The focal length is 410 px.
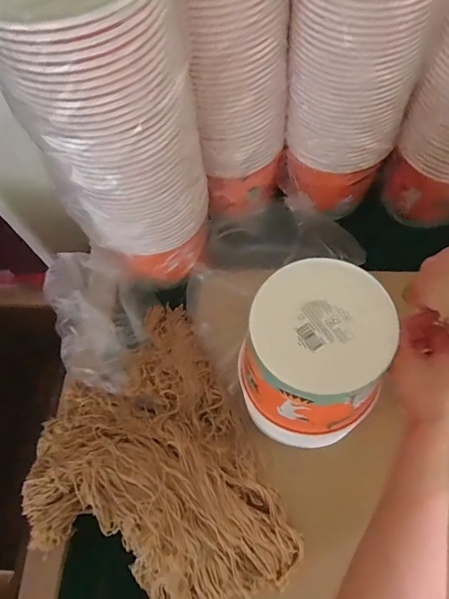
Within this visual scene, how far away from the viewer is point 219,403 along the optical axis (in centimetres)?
57.3

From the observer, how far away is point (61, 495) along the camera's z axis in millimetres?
537

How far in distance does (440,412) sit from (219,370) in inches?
12.07

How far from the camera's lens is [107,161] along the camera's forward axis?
41.9cm

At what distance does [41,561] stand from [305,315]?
1.562 ft

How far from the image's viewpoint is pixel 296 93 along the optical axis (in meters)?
0.539

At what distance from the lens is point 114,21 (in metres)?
0.334

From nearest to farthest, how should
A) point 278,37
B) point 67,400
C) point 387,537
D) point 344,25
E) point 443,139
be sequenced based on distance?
point 387,537 < point 344,25 < point 278,37 < point 443,139 < point 67,400

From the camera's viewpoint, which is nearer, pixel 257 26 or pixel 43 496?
pixel 257 26

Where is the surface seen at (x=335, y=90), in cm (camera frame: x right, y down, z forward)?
(13.1, -24.5, 49.8)

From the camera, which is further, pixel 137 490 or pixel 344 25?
pixel 137 490

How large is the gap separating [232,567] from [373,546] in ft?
0.707

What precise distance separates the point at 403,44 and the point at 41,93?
354 mm

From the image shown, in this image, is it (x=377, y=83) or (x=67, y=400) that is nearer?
(x=377, y=83)

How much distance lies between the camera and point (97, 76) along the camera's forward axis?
1.153 feet

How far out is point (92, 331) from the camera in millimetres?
614

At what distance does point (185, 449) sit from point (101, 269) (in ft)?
0.968

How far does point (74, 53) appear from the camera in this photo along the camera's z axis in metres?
0.333

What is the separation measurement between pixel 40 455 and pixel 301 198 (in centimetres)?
55.4

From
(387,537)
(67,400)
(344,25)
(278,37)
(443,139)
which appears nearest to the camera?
(387,537)

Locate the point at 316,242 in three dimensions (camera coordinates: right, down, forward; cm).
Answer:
(13.4, -8.1, 59.8)

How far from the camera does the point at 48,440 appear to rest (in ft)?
1.932

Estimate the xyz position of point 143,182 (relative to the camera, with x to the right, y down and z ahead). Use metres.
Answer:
(-0.085, -0.123, 0.450)
